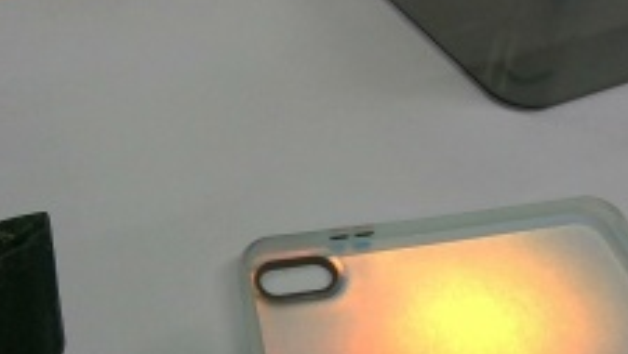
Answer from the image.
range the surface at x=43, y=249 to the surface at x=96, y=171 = 17.3 cm
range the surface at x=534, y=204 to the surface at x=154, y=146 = 15.9 cm
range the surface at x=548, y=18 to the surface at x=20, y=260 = 23.0 cm
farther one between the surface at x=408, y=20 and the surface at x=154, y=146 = the surface at x=408, y=20
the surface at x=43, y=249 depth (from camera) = 8.1 cm
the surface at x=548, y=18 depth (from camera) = 25.0 cm
